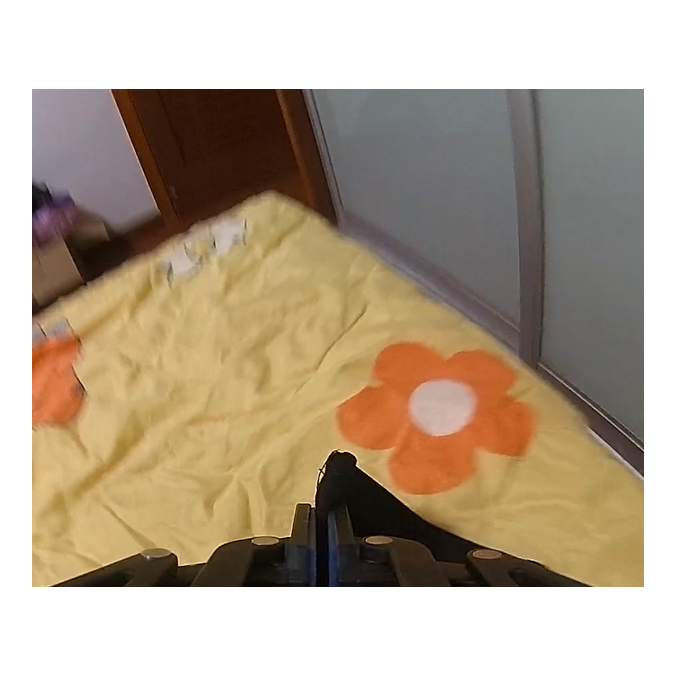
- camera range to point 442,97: 67 cm
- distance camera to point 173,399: 30 cm
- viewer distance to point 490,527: 19 cm
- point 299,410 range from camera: 27 cm
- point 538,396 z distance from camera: 24 cm
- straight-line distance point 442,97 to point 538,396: 58 cm
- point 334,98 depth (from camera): 102 cm
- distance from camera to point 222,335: 34 cm
